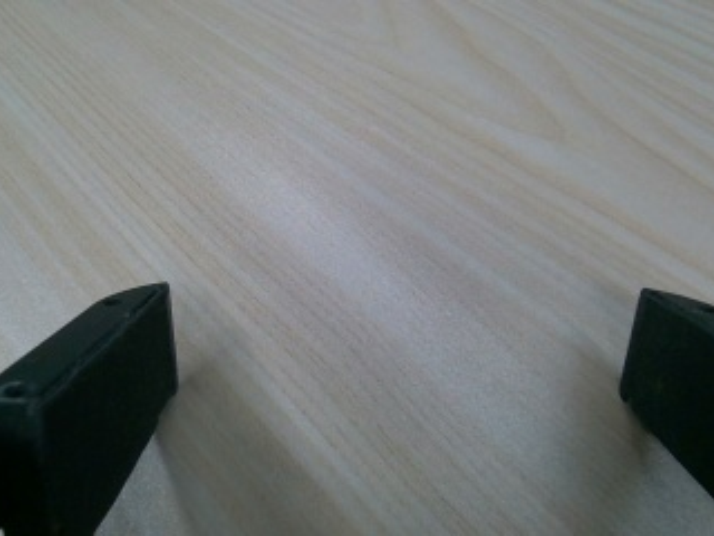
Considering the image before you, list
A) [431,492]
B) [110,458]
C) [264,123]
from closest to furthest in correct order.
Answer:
[110,458]
[431,492]
[264,123]

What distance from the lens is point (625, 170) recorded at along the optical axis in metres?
0.126

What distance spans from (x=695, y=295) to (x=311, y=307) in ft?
0.285

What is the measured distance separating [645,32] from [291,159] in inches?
4.67

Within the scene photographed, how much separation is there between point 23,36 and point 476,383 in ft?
0.550

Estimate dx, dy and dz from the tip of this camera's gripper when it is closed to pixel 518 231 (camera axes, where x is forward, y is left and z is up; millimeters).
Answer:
(5, -32, 15)

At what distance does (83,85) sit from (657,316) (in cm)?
15.4

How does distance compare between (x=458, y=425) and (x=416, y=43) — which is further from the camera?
(x=416, y=43)

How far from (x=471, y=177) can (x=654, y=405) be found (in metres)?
0.067

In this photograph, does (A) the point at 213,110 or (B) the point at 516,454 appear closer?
(B) the point at 516,454

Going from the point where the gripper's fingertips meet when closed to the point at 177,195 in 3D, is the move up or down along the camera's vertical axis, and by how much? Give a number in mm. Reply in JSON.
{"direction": "up", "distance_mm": 25}

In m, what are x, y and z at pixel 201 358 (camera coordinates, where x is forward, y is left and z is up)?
(0.102, 0.033, -0.019)

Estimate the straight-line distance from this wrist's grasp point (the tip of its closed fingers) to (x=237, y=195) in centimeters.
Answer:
4.5

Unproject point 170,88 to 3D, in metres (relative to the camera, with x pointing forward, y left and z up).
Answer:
(0.138, 0.054, 0.052)

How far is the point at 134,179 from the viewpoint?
123mm

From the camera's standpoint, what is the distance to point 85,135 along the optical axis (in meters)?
0.130

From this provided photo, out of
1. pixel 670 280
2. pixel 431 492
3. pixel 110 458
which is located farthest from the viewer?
pixel 670 280

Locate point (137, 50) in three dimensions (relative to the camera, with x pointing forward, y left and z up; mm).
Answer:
(146, 67, 66)

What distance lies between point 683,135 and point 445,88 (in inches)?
2.59

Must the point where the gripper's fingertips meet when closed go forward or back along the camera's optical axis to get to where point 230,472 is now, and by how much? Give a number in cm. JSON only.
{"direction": "back", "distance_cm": 2.0}

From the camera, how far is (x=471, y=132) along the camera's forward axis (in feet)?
0.432

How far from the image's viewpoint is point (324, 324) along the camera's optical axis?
10.6 cm

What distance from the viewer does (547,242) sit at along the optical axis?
0.381ft

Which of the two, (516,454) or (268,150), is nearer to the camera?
(516,454)

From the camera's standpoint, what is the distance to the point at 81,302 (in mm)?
108

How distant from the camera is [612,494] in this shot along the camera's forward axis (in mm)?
91

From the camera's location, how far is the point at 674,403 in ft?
0.246
